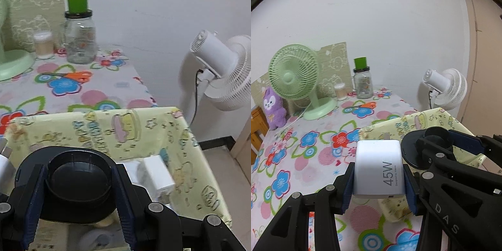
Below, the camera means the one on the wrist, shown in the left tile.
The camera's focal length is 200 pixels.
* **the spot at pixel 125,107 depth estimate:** 15.2 in
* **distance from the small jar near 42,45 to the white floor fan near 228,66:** 23.0 in
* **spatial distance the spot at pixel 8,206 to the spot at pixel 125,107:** 12.8 in
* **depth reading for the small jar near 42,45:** 19.7 in
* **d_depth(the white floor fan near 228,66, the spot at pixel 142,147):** 12.6 in
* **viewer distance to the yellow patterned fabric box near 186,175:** 7.9 in
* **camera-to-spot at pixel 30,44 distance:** 21.8 in
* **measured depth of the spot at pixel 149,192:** 9.0 in
